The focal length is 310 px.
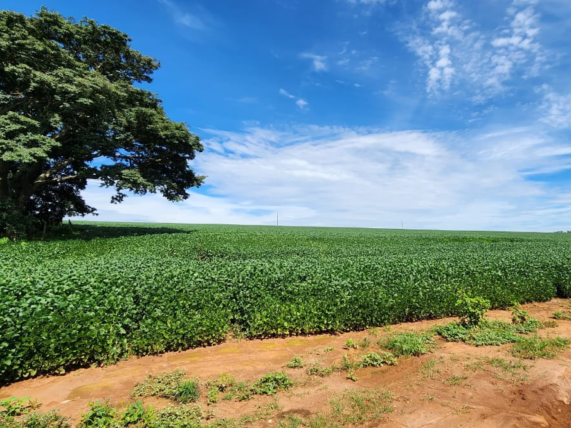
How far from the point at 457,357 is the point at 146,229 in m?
41.2

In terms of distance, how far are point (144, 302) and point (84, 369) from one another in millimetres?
1647

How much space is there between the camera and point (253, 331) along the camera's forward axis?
29.1ft

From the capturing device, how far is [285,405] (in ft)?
17.5

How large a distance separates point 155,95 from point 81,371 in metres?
29.8

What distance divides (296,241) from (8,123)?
73.0 feet

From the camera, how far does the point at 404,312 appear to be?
9.84 metres

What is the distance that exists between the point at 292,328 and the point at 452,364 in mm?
4307

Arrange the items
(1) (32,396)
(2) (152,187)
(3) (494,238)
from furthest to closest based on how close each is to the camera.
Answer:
(3) (494,238) → (2) (152,187) → (1) (32,396)

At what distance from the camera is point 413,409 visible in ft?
16.2

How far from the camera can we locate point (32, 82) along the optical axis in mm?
21863

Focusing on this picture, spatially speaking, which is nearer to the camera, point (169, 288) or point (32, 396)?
point (32, 396)

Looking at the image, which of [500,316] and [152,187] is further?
[152,187]

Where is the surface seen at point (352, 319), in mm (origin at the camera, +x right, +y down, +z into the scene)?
(2140, 3234, 9249)

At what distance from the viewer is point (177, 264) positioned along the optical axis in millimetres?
11848

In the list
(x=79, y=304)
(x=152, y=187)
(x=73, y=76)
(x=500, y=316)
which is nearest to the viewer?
(x=79, y=304)

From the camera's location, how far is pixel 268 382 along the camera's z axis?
6.04 m

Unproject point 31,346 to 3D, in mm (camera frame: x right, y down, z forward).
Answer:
(-4695, 2510, 6625)

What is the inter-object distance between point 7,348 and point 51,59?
24.3 m

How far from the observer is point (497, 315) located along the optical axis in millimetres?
10551

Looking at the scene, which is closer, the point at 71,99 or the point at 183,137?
the point at 71,99

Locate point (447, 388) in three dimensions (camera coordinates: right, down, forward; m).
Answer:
(3.17, 3.36, 5.60)

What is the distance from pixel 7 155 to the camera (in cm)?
2067
